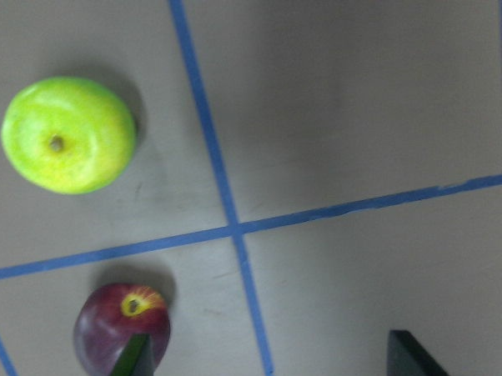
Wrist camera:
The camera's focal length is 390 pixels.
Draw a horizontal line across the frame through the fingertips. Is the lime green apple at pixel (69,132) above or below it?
In the frame, the lime green apple at pixel (69,132) is above the fingertips.

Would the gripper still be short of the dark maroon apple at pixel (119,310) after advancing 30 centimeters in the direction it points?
No.

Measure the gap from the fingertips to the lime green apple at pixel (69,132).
Close to 17.5 centimeters.

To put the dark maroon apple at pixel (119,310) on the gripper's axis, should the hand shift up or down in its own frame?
Go down.

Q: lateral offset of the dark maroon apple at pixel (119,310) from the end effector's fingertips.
My estimate is 10.2 centimeters to the left.

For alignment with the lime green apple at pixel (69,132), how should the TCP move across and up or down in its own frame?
It's 11.8 centimeters to the left and 9.1 centimeters up.

